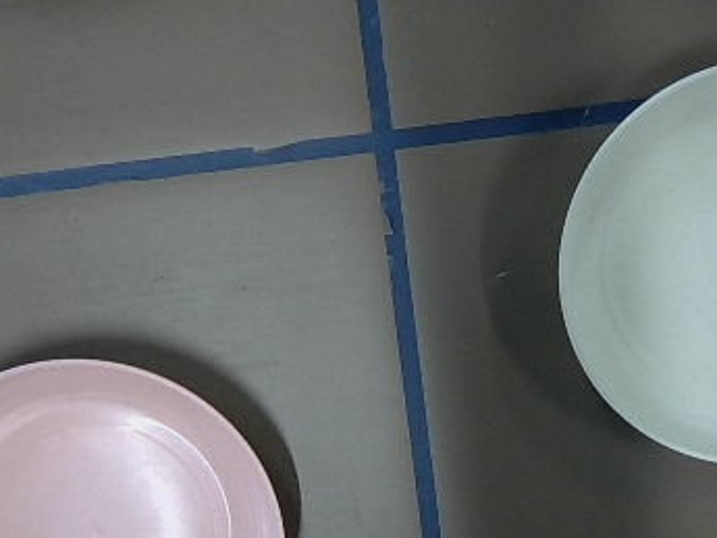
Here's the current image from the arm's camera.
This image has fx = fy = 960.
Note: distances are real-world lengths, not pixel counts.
d(point (181,57), point (77,370))	6.4 inches.
measured depth of point (636,21)	18.4 inches.
dist point (524,92) to point (593,379)	5.8 inches.
depth of point (77,370)	19.2 inches.
d(point (123,279), point (13,453))	4.3 inches.
